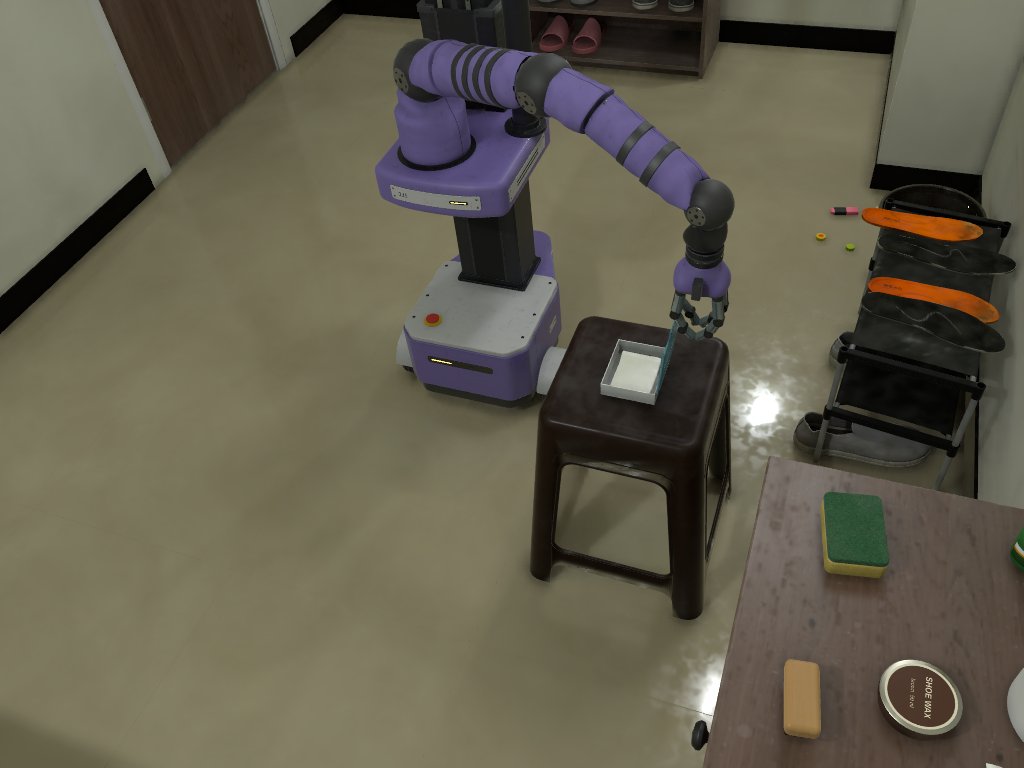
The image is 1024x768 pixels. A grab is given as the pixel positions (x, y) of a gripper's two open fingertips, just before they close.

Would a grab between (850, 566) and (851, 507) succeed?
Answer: No

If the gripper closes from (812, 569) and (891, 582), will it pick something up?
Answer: No

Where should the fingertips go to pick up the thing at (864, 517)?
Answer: [[812, 535], [890, 542]]

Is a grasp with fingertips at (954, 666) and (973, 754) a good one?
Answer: No

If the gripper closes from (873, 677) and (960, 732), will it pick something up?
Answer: Yes

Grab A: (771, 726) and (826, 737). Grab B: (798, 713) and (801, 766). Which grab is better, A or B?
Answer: A

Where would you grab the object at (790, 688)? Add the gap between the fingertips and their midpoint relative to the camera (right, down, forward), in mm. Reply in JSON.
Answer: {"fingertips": [[770, 701], [826, 710]], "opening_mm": 54, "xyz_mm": [291, 328, 887]}

